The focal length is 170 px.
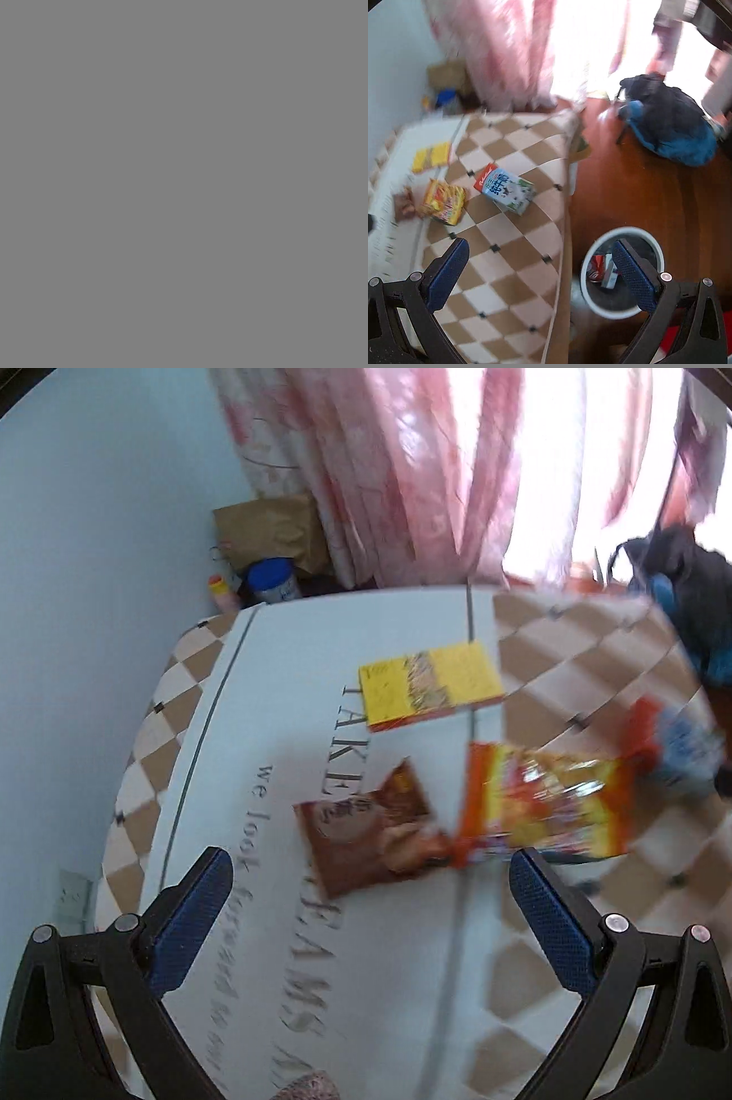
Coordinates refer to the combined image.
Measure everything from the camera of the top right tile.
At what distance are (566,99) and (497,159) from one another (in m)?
0.818

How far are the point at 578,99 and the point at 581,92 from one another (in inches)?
2.25

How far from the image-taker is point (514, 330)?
0.191 metres

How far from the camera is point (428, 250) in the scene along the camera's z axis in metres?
0.239

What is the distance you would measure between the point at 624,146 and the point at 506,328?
91.8 centimetres

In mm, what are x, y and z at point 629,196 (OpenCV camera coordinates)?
(371, 61, 747)

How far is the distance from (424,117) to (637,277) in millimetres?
1214

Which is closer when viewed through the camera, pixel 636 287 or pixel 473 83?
pixel 636 287

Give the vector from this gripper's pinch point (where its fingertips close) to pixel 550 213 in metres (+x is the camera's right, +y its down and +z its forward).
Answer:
(0.007, 0.008, 0.146)

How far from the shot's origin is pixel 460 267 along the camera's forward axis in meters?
0.084

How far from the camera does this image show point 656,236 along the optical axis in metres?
0.667

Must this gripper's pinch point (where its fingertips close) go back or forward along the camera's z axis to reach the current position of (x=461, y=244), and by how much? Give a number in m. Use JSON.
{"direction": "back", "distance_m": 0.039}

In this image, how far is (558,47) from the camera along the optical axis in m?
0.628

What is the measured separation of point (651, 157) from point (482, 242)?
92.1cm

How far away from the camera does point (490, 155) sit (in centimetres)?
31.5

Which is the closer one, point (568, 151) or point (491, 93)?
point (568, 151)

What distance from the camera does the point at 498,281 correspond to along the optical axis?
8.88 inches

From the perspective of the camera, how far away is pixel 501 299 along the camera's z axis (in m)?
0.214

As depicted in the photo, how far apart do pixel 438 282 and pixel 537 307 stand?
21.2cm

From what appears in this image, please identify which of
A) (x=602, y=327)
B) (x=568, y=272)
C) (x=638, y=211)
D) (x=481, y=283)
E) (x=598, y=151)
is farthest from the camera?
(x=598, y=151)

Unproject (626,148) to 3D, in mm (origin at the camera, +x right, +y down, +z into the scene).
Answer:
(412, -182, 853)

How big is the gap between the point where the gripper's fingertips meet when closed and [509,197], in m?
0.132

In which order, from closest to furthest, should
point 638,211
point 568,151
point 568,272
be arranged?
point 568,272 < point 568,151 < point 638,211

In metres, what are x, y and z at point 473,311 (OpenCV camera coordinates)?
(-0.123, 0.211, 0.201)

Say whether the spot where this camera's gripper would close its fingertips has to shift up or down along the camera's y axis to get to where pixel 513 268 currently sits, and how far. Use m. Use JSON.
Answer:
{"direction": "down", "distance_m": 0.089}

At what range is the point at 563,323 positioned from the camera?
231mm

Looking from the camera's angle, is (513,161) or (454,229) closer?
(454,229)
